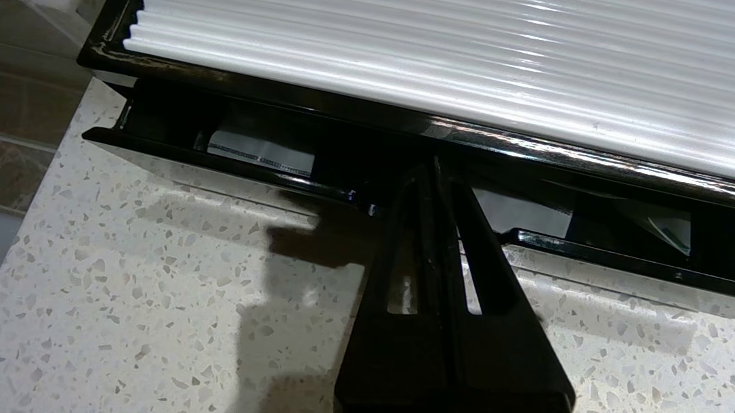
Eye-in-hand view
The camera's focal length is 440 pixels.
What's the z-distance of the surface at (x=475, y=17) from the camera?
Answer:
Around 12.3 centimeters
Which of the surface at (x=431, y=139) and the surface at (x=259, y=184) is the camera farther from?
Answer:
The surface at (x=259, y=184)
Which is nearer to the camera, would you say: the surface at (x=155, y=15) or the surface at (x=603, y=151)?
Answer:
The surface at (x=603, y=151)
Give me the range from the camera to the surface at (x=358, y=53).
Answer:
Around 12.2 centimeters
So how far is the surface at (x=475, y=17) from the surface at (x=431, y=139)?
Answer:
Around 4.0 centimeters
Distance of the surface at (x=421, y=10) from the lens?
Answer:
Around 12.5 centimeters
